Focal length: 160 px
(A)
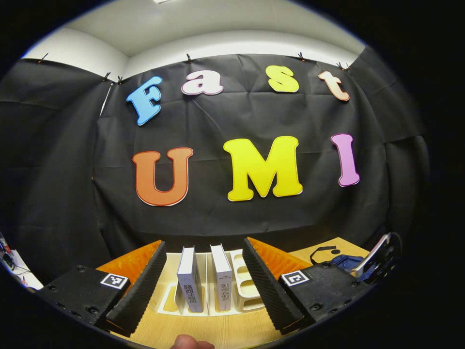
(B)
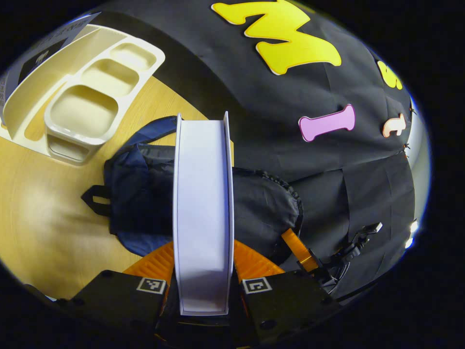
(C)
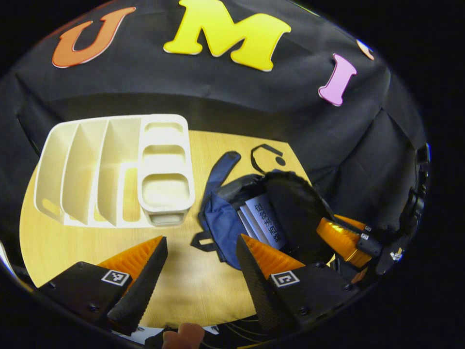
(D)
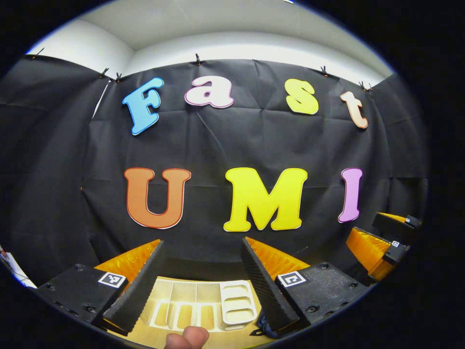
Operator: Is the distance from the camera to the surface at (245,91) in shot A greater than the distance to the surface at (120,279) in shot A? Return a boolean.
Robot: True
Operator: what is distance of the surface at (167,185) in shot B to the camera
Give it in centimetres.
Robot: 30.0cm.
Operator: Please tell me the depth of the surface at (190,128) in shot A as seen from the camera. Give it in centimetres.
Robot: 65.5cm.
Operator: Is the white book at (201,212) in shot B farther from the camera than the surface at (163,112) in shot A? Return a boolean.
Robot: False
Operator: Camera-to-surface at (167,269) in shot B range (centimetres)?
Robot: 7.6cm.
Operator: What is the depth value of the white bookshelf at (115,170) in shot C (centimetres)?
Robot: 31.0cm.
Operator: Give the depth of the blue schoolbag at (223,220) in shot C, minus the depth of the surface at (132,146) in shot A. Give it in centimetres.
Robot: -27.9cm.
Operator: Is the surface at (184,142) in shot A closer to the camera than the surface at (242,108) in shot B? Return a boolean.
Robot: False
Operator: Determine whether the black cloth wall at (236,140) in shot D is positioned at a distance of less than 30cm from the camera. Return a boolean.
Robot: False
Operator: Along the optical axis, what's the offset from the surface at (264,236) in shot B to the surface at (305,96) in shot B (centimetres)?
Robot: 15.0cm.
